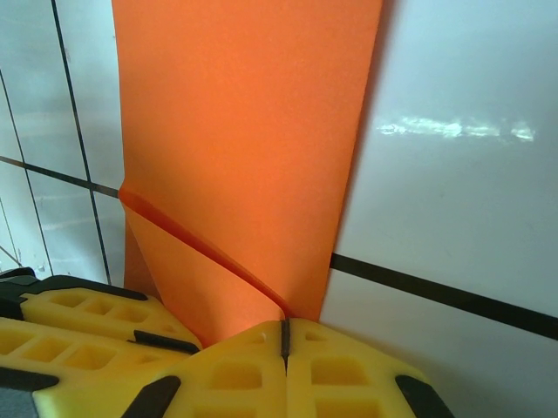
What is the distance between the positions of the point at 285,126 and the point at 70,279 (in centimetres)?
11.0

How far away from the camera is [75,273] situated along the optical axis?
210 mm

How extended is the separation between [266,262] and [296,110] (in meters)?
0.042

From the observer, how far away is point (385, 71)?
0.061 meters

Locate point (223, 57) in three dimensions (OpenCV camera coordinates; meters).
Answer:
(-0.014, -0.039, 0.085)

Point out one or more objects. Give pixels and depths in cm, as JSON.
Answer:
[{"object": "paper", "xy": [244, 131], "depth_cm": 8.7}]

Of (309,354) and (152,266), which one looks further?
(152,266)

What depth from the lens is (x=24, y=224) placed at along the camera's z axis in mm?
260

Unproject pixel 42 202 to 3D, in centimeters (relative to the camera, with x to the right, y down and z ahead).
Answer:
(-15.1, -0.7, 21.7)

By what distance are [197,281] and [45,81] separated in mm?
129

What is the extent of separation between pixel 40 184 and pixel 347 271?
0.210 meters

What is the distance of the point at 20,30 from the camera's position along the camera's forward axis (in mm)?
166

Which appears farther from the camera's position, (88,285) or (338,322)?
(88,285)

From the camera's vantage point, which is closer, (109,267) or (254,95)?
(254,95)

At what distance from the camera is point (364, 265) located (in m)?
0.075

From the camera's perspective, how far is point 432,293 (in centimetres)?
6.6

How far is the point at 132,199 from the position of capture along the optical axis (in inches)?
5.29

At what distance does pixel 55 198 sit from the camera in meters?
0.198
